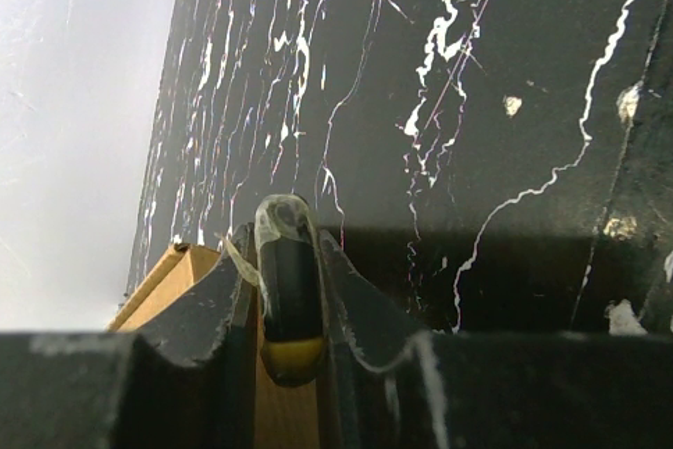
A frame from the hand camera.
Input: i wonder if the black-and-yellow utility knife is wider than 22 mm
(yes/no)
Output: no
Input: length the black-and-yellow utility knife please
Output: 38 mm
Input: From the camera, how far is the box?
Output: 185 mm
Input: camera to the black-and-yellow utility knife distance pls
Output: 103 mm
